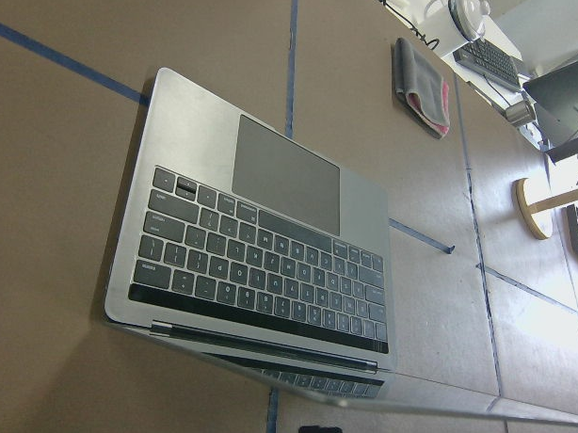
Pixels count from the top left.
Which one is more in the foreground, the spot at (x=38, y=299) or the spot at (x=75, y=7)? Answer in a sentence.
Depth-wise, of the spot at (x=38, y=299) and the spot at (x=75, y=7), the nearer is the spot at (x=38, y=299).
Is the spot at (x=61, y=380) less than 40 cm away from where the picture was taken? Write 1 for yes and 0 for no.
1
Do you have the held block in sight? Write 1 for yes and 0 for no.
0
